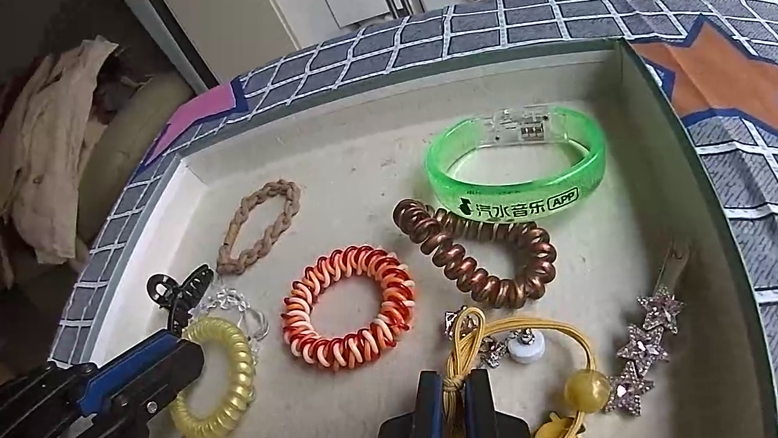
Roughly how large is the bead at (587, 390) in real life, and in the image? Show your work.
Real size: about 1.2 cm
Endpoints: (580, 411), (594, 370)
Size in pixels = sqrt((594 - 580)^2 + (411 - 370)^2) = 43 px
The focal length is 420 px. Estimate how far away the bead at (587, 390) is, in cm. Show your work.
Distance from the camera = focal length * real size / size in pixels = 420 * 1.2 / 43 = 11.7 cm
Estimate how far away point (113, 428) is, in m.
0.100
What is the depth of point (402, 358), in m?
0.146
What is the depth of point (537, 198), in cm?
13.8
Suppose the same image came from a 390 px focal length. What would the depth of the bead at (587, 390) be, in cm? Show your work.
Distance from the camera = focal length * real size / size in pixels = 390 * 1.2 / 43 = 10.9 cm
